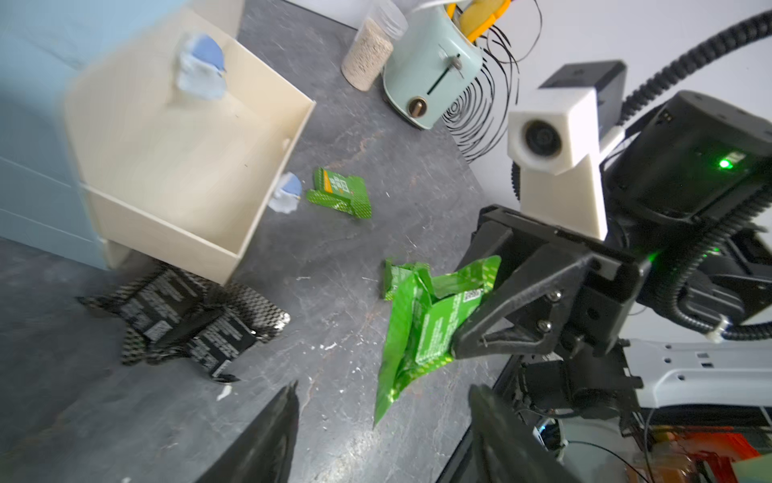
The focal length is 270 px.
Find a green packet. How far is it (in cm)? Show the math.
Location: (339, 192)
Endpoints: (314, 182), (369, 200)
Apparent size = sqrt((369 - 314)^2 + (200 - 182)^2) = 58 px
True size ≈ 7.9 cm
Distance from the camera = focal length * true size / apparent size = 270 * 7.9 / 58 = 36.8 cm
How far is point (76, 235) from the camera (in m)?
0.16
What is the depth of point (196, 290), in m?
0.22
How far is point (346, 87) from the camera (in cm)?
49.5
